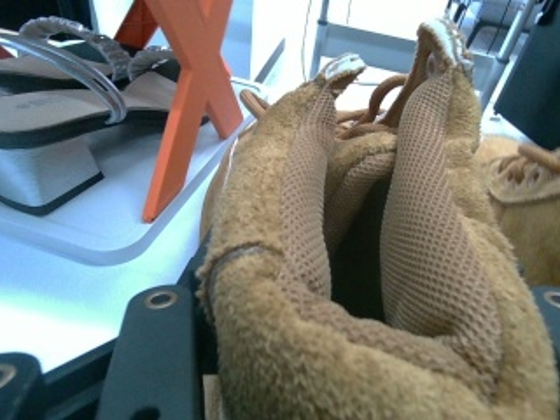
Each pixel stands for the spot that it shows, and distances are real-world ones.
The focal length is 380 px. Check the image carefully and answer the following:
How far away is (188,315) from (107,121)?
20.7 cm

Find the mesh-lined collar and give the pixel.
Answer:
(420, 175)

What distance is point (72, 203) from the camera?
242mm

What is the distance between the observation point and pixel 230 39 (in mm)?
1635

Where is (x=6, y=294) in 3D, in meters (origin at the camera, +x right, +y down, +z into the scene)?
(-0.140, 0.043, 0.202)

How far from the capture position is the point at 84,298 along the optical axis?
0.204m

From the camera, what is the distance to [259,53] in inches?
70.65

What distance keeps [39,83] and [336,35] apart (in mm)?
1503

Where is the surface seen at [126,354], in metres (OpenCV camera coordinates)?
(-0.025, 0.024, 0.065)

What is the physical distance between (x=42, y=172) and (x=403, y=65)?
1654 mm

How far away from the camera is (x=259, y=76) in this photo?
188.9 cm

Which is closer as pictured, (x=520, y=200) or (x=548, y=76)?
(x=520, y=200)

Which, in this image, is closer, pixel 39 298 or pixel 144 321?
pixel 144 321

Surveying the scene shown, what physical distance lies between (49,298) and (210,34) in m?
0.172

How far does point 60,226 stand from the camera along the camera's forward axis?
0.226 metres

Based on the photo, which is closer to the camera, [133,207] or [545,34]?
[133,207]

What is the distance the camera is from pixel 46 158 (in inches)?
8.64

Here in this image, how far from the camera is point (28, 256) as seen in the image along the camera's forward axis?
0.221m
